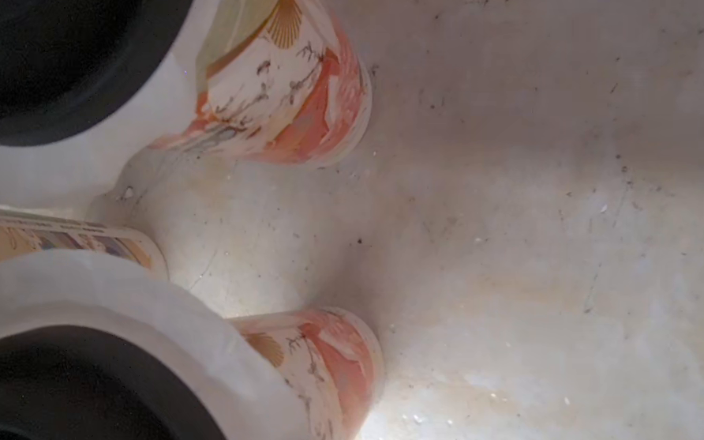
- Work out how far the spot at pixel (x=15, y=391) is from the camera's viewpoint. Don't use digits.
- ten centimetres
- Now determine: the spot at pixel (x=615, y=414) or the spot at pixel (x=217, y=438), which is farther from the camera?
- the spot at pixel (x=615, y=414)
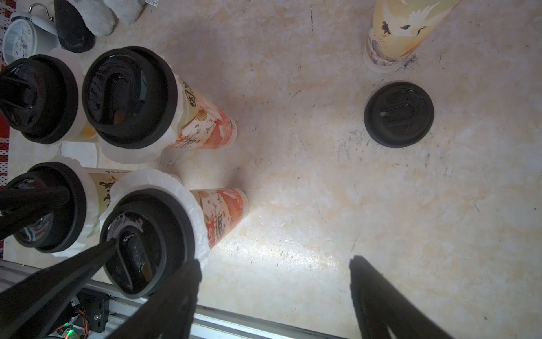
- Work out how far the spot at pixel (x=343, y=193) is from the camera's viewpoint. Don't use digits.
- thirty centimetres
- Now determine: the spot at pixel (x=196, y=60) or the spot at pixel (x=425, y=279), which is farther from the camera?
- the spot at pixel (x=196, y=60)
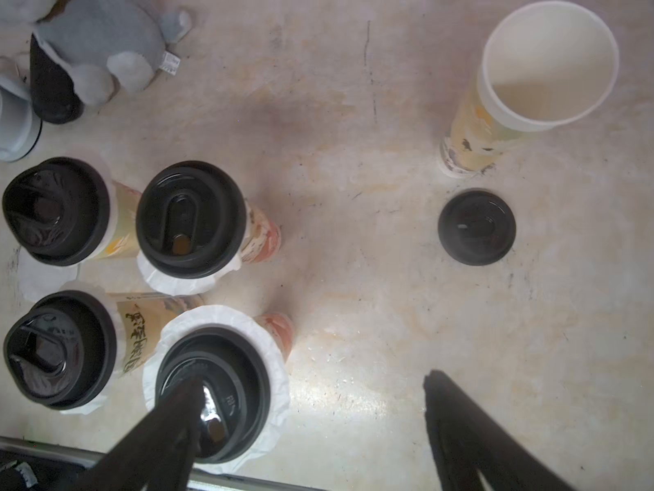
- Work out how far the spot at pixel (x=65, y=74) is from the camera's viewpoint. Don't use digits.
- forty-one centimetres
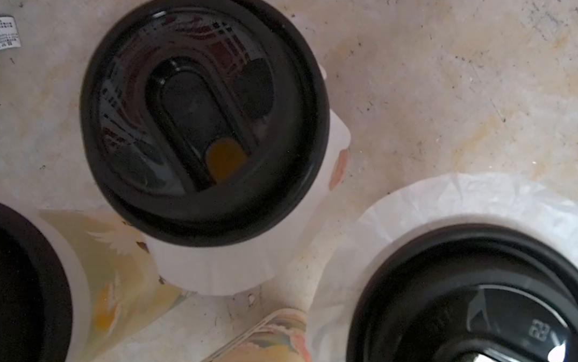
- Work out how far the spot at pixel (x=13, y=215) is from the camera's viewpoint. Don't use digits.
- seventeen centimetres
